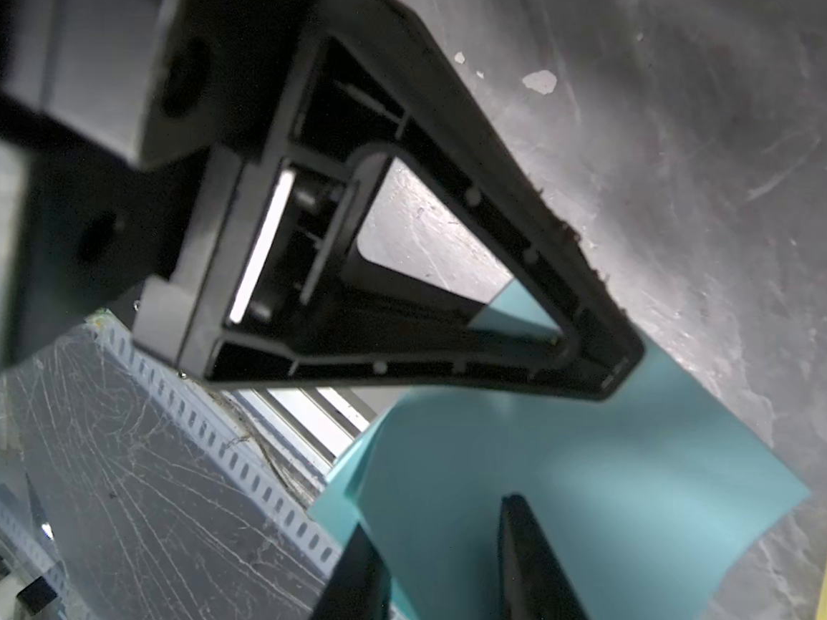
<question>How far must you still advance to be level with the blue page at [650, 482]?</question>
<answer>0.3in</answer>
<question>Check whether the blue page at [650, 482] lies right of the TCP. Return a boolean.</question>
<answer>true</answer>
